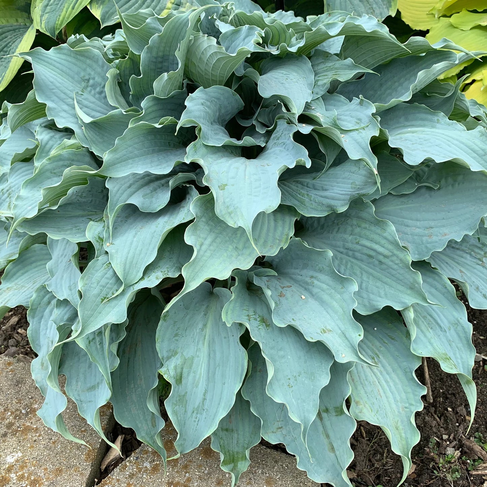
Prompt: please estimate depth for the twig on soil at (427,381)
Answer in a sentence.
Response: From the lens, the twig on soil at (427,381) is about 103.7 centimetres away.

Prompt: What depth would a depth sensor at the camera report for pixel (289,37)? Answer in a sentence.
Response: Pixel (289,37) appears at a camera distance of 87.1 centimetres.

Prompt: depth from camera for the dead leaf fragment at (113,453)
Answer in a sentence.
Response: The z-distance from the camera to the dead leaf fragment at (113,453) is 95.2 centimetres.

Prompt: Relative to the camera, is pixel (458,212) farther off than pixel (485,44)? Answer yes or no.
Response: no

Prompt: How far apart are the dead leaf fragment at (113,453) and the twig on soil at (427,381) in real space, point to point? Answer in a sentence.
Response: The segment joining the dead leaf fragment at (113,453) and the twig on soil at (427,381) has a length of 48.7 centimetres.

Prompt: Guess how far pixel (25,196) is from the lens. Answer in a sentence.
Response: The distance from the camera to pixel (25,196) is 80.2 centimetres.

